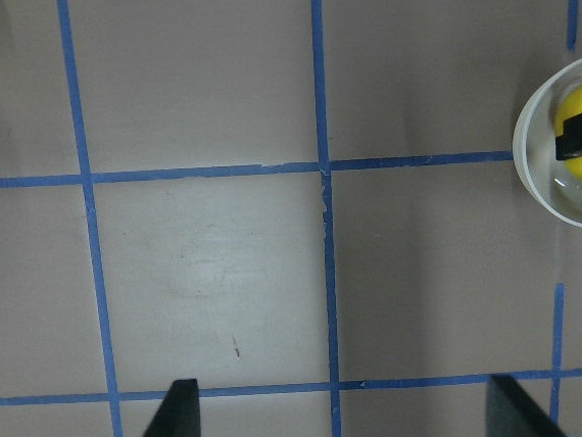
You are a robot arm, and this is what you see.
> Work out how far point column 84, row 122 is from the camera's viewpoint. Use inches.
Along the camera's viewing axis, point column 84, row 122 is 19 inches out.
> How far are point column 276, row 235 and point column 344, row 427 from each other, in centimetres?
Point column 276, row 235 and point column 344, row 427 sit about 23 centimetres from each other.
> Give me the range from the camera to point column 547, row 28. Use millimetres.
The depth of point column 547, row 28 is 444 millimetres.
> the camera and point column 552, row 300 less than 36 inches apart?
Yes.
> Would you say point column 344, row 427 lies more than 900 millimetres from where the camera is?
No.
